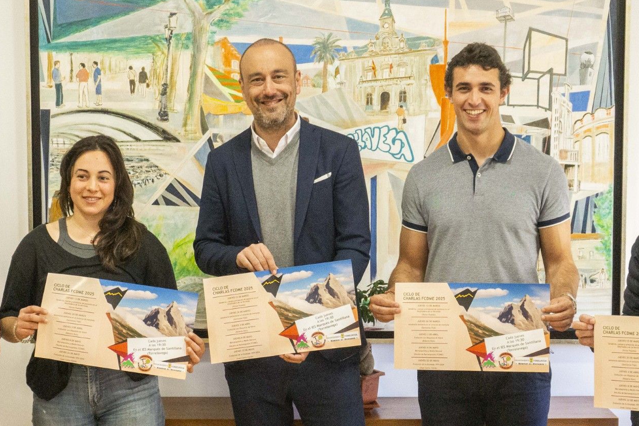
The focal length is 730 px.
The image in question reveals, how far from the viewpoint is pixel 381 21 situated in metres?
2.91

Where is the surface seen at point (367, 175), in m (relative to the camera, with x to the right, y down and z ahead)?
(0.19, -0.15, 2.92)

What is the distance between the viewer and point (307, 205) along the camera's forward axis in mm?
2193

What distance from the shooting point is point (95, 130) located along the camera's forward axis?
2.90 m

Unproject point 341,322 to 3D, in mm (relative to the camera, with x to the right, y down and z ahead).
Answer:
(65, 321, 2119)

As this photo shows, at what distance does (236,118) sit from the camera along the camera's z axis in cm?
291

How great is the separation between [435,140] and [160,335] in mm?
1386

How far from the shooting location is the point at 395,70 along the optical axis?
2911 millimetres

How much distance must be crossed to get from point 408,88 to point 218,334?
1328 millimetres

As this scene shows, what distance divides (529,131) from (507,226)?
34.3 inches

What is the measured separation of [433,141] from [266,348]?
1.21 meters

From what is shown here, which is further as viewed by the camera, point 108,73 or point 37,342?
point 108,73

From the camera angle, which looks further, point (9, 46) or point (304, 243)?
point (9, 46)

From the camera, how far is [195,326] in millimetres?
2940

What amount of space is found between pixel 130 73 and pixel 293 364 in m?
1.41

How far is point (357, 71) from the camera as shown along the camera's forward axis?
9.55 feet

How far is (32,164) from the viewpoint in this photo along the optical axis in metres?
2.87

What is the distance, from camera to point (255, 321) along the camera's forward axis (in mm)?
2121

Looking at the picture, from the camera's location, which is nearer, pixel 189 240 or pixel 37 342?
pixel 37 342

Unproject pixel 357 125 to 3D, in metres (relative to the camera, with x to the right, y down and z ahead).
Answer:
(0.15, -0.35, 2.92)

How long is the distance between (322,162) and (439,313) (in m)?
0.58
